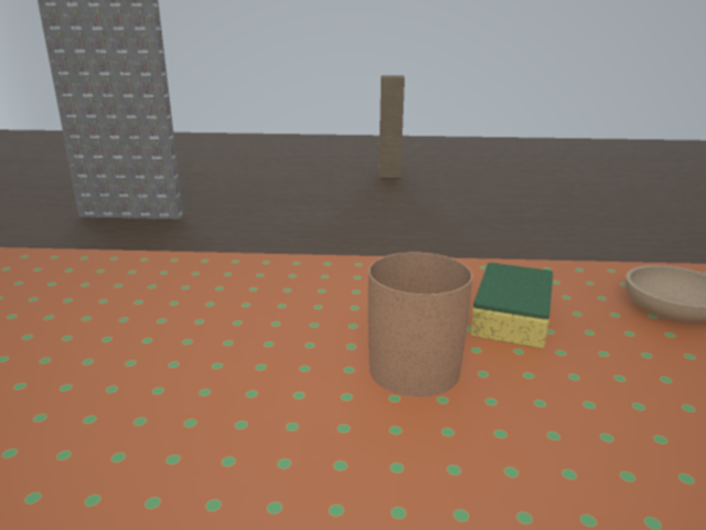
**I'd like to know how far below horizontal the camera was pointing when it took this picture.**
approximately 23 degrees

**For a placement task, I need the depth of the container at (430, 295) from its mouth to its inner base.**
approximately 3.2 inches

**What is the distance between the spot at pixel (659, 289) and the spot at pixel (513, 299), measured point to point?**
approximately 7.8 inches

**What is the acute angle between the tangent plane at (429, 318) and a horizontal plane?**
approximately 89 degrees

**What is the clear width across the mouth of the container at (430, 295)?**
approximately 3.0 inches

